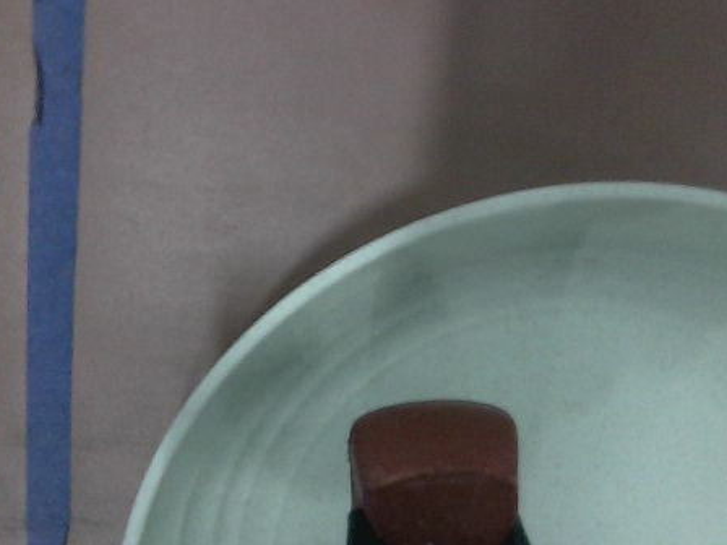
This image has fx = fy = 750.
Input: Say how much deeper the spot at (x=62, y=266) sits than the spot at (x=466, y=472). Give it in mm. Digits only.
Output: 28
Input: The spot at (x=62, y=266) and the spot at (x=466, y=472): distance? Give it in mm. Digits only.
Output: 97
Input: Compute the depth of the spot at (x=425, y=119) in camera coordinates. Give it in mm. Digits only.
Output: 158
